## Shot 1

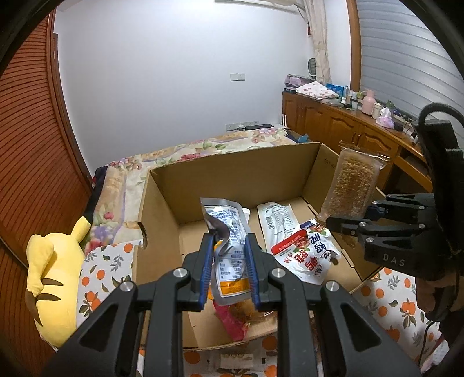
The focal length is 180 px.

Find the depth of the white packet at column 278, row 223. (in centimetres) 29.1
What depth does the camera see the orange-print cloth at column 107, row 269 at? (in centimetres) 24.0
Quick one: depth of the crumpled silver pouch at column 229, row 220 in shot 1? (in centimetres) 12.3
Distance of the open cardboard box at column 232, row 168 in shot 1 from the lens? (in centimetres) 28.1
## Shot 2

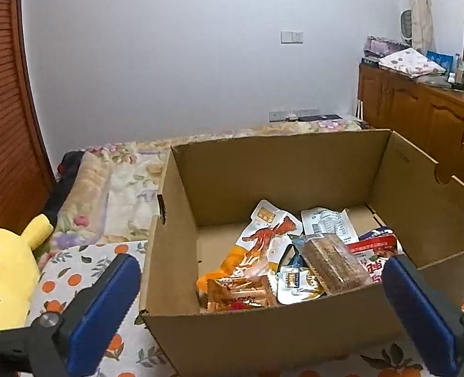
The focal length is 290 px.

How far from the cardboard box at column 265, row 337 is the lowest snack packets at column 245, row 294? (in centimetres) 9.6
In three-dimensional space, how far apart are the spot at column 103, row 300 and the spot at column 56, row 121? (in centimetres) 224.6
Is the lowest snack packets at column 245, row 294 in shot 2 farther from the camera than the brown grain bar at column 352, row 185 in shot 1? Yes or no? Yes.
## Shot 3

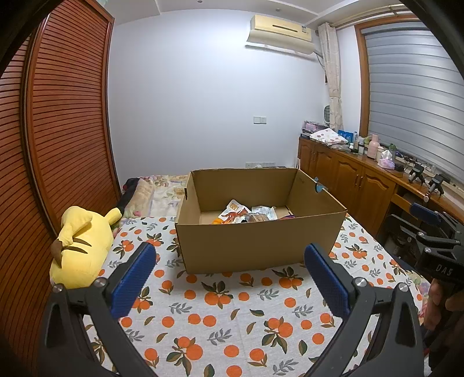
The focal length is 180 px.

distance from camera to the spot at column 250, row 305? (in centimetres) 24.7
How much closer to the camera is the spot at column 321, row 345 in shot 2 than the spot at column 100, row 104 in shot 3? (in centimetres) 62.7
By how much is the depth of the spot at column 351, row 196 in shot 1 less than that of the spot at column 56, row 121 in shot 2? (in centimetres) 170.1
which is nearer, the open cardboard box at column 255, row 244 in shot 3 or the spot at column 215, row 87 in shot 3 open cardboard box at column 255, row 244 in shot 3
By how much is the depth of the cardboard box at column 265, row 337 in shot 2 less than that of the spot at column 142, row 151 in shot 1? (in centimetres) 165.2
